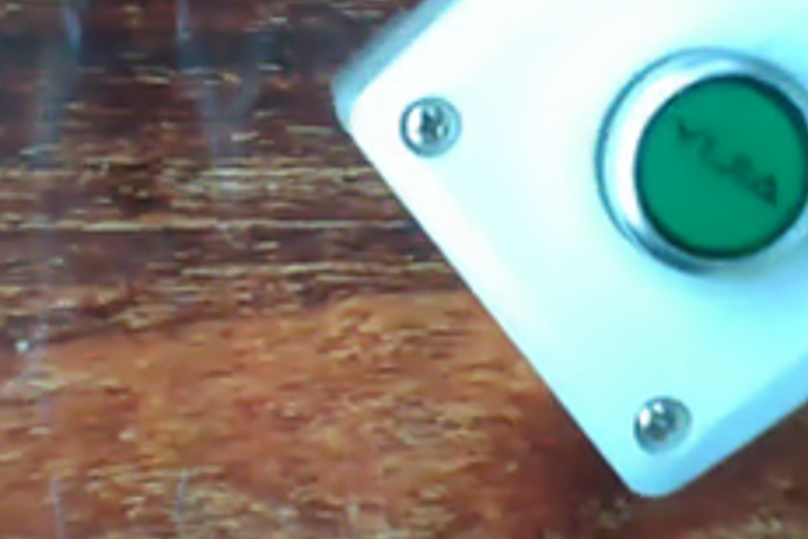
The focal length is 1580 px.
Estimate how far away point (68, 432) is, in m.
0.28
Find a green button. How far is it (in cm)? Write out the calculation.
Location: (729, 152)
Endpoints: (724, 78), (724, 257)
Apparent size = 257 - 78 = 179 px
Physical size ≈ 2.3 cm
Depth = focal length * physical size / apparent size = 1580 * 2.3 / 179 = 20.3 cm
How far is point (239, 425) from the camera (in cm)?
28.4
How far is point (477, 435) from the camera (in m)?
0.29
